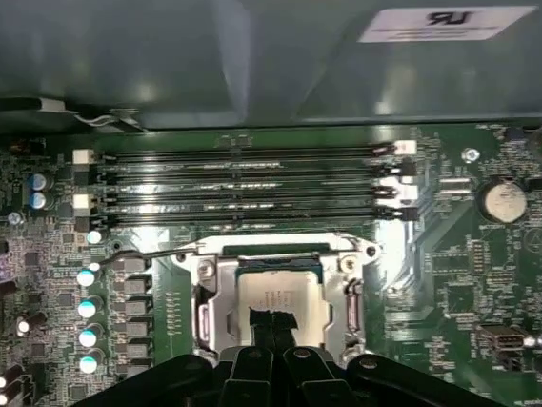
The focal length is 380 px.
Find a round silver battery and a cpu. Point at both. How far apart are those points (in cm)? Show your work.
Round silver battery: pixel (502, 200), depth ≈ 18.4 cm
Cpu: pixel (278, 292), depth ≈ 18.0 cm
Gap across the image ≈ 11.9 cm
Depth gap = 18.4 − 18.0 = 0.4 cm
Total distance = √(gap across the image² + depth gap²) = √(11.9² + 0.4²) = 11.9 cm
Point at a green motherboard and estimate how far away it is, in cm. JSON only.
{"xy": [449, 274], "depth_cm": 19.0}
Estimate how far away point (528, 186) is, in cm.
19.0
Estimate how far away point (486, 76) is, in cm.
11.9
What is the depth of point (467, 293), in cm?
19.0
